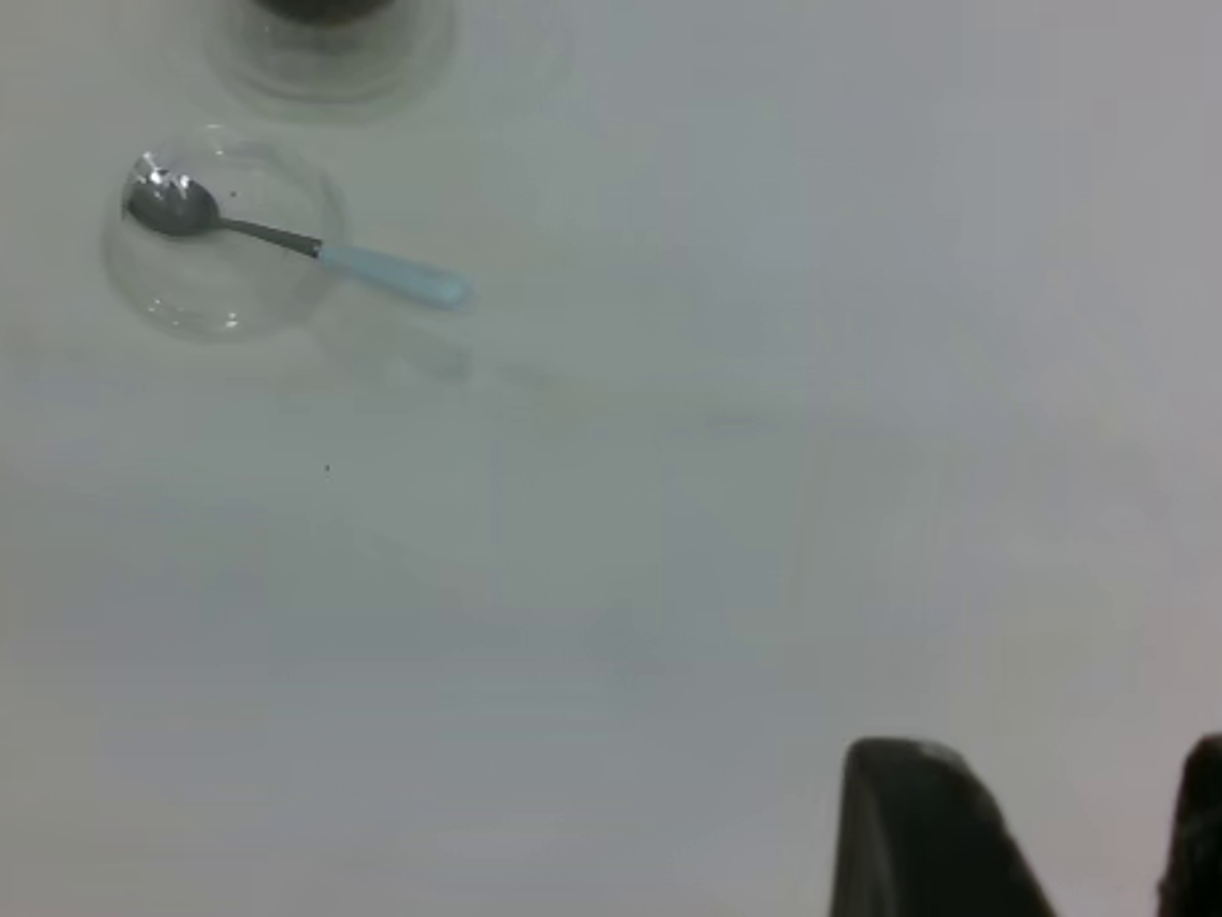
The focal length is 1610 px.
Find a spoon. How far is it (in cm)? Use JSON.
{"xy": [168, 203], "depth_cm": 58.5}
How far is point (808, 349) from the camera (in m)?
0.559
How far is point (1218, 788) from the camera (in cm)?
12.0
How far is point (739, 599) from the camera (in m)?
0.509
